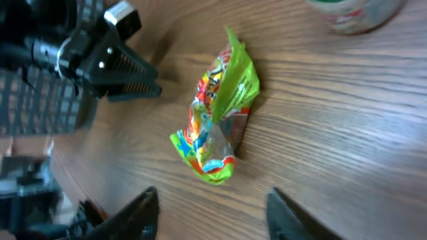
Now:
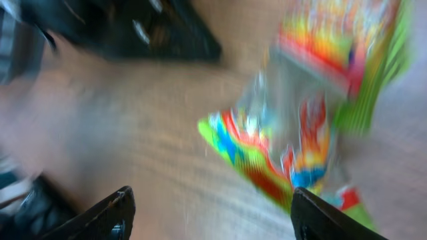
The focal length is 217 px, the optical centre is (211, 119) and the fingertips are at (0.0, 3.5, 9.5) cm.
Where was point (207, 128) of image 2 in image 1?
[175, 138]
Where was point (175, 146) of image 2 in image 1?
[167, 160]
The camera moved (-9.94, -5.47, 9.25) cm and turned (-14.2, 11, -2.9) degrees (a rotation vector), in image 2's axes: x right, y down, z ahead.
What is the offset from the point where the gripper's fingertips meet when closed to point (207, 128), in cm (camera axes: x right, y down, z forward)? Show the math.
In image 1: (175, 138)
Lens distortion: small
With the camera's turn undone = (175, 138) rotated by (14.2, -11, 2.9) degrees = (130, 80)
Shift in x = 130 - 207 = -77 px
Pixels from centre = 130 - 211 = -81 px
Depth = (focal length * move right - pixels from centre * move ahead) / shift = (217 * (-9.94) - (-81) * 9.25) / (-77) = (-2156.98 - (-749.25)) / (-77) = -1407.73 / (-77) = 18.3 cm
Right of the camera = (x - centre x) * depth / focal length = (207 - 211) * 18.3 / 217 = -0.3 cm
Down from the camera = (y - centre y) * depth / focal length = (128 - 119) * 18.3 / 217 = 0.8 cm
Offset = (right, down, depth) - fingertips = (-0.3, 0.8, 18.3) - (0.0, 3.5, 9.5) = (-0.3, -2.7, 8.8) cm
Between the fingers? no
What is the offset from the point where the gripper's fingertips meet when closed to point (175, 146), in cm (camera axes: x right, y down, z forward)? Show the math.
In image 1: (167, 160)
Lens distortion: small
With the camera's turn undone = (167, 160) rotated by (14.2, -11, 2.9) degrees = (121, 103)
Shift in x = 121 - 175 = -54 px
Pixels from centre = 121 - 211 = -90 px
Depth = (focal length * move right - pixels from centre * move ahead) / shift = (217 * (-9.94) - (-90) * 9.25) / (-54) = (-2156.98 - (-832.5)) / (-54) = -1324.48 / (-54) = 24.5 cm
Right of the camera = (x - centre x) * depth / focal length = (175 - 211) * 24.5 / 217 = -4.1 cm
Down from the camera = (y - centre y) * depth / focal length = (146 - 119) * 24.5 / 217 = 3.0 cm
Offset = (right, down, depth) - fingertips = (-4.1, 3.0, 24.5) - (0.0, 3.5, 9.5) = (-4.1, -0.5, 15.0) cm
Between the fingers? no
